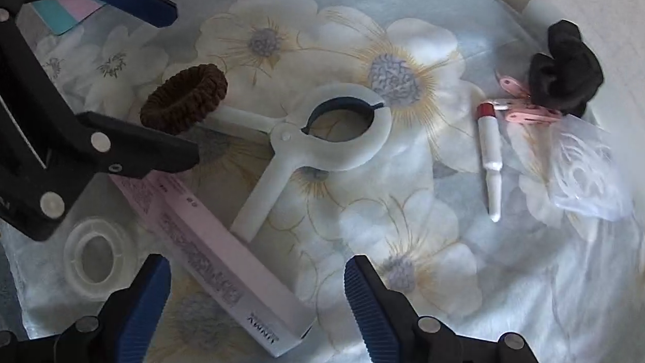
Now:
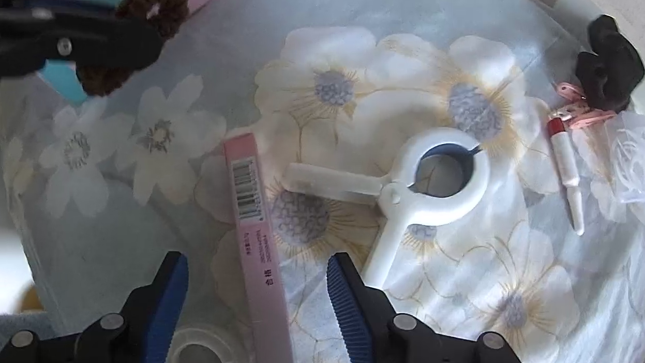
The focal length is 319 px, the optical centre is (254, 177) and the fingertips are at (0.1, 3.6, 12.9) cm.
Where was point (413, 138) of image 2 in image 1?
[318, 88]
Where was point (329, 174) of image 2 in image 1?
[232, 111]
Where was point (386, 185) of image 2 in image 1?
[279, 124]
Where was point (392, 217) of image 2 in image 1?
[280, 152]
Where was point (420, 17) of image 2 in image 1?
out of view
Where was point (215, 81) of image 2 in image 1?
[169, 26]
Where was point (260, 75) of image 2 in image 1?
[206, 25]
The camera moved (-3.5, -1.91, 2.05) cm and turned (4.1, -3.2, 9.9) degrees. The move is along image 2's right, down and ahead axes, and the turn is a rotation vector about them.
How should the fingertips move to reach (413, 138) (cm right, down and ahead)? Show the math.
In image 1: (318, 88)
Lens distortion: too large to triangulate
Estimated depth: about 11.8 cm
Right of the camera: about 6.5 cm
Down from the camera: about -1.6 cm
Offset = (right, down, depth) - fingertips = (6.5, -1.6, 11.8) - (0.1, 3.6, 12.9) = (6.4, -5.2, -1.1) cm
If I closed now, would that point be between the fingertips? no
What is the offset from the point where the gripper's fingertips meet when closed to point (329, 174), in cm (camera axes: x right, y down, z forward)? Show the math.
In image 1: (232, 111)
Lens distortion: small
Corrected for the turn = (232, 111) rotated by (-4.1, 3.2, -9.9) degrees = (241, 138)
Shift in x = 241 - 329 = -88 px
Pixels from centre = 241 - 254 = -13 px
Depth = (focal length * move right - pixels from centre * move ahead) / shift = (319 * (-3.5) - (-13) * 2.05) / (-88) = (-1116.5 - (-26.65)) / (-88) = -1089.85 / (-88) = 12.4 cm
Right of the camera = (x - centre x) * depth / focal length = (329 - 254) * 12.4 / 319 = 2.9 cm
Down from the camera = (y - centre y) * depth / focal length = (174 - 177) * 12.4 / 319 = -0.1 cm
Offset = (right, down, depth) - fingertips = (2.9, -0.1, 12.4) - (0.1, 3.6, 12.9) = (2.8, -3.7, -0.5) cm
If I closed now, would that point be between the fingertips? no
